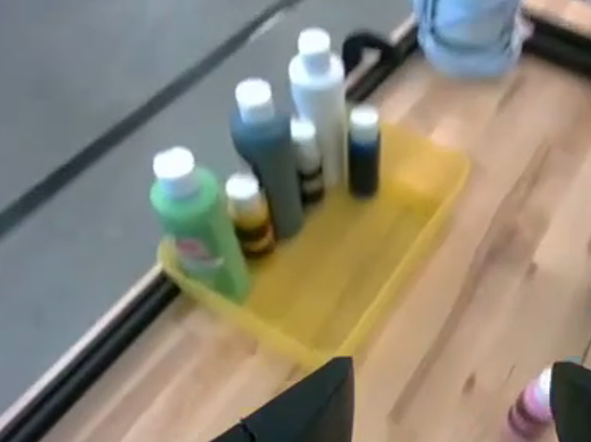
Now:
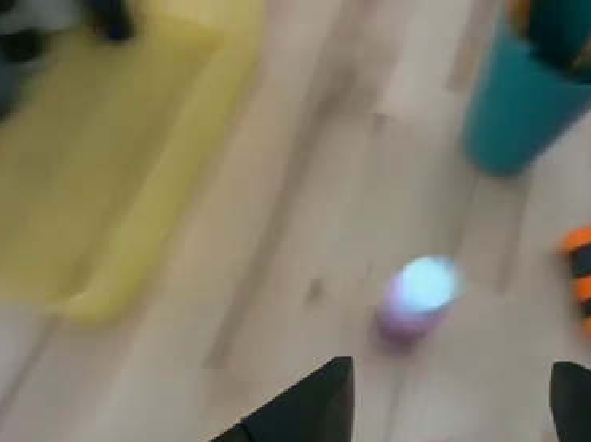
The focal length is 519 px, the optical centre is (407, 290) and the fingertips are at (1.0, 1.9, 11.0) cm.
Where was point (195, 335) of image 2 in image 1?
[383, 397]
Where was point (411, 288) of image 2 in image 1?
[542, 390]
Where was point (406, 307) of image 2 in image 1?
[538, 402]
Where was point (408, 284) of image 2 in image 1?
[539, 388]
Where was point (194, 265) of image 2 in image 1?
[389, 348]
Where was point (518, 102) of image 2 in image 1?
out of view
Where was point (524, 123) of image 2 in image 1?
out of view
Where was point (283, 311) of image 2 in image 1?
[446, 393]
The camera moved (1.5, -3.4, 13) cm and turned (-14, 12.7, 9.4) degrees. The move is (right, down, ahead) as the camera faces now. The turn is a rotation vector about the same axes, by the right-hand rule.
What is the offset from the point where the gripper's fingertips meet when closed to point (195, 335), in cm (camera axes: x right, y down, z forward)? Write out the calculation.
Same point in image 1: (383, 397)
Lens distortion: small
Corrected for the turn = (383, 397) rotated by (14, -12.7, -9.4) degrees = (274, 282)
Parallax in x = 274 − 195 = 79 px
Pixels from centre = 274 − 407 = -133 px
Depth = (focal length × move right − pixels from centre × move ahead) / parallax = (519 × 1.5 − (-133) × 13) / 79 = (778.5 − (-1729)) / 79 = 2507.5 / 79 = 31.7 cm
Right of the camera = (x − centre x) × depth / focal length = (195 − 407) × 31.7 / 519 = -12.9 cm
Down from the camera = (y − centre y) × depth / focal length = (335 − 290) × 31.7 / 519 = 2.7 cm
From the fingertips = (right, down, depth) − fingertips = (-12.9, 2.7, 31.7) − (1.0, 1.9, 11.0) = (-13.9, 0.8, 20.7) cm
Between the fingers? no
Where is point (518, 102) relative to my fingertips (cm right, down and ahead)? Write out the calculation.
Same point in image 1: out of view, so can't triangulate
Depth ≈ 30.8 cm
Right of the camera = (x − centre x) × depth / focal length = (518 − 407) × 30.8 / 519 = 6.6 cm
Down from the camera = (y − centre y) × depth / focal length = (102 − 290) × 30.8 / 519 = -11.2 cm
From the fingertips = (right, down, depth) − fingertips = (6.6, -11.2, 30.8) − (1.0, 1.9, 11.0) = (5.6, -13.1, 19.8) cm
Between the fingers? no
